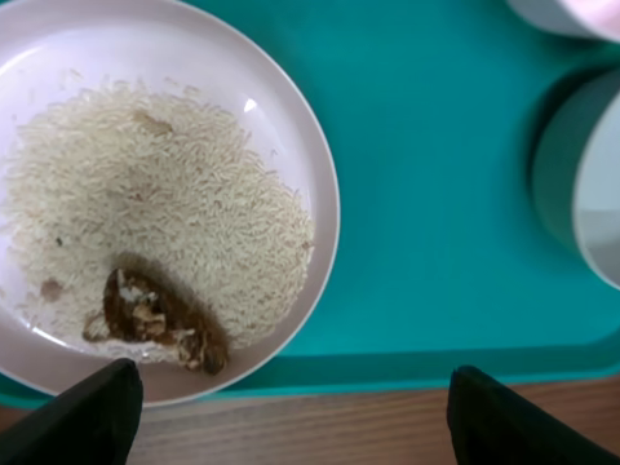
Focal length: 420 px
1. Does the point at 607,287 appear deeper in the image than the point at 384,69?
Yes
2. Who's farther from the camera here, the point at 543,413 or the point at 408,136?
point at 408,136
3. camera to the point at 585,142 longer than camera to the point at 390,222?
No
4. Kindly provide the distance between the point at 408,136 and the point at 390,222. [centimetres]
4.6
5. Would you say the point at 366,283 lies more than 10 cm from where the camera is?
Yes
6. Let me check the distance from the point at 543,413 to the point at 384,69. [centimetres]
17.1
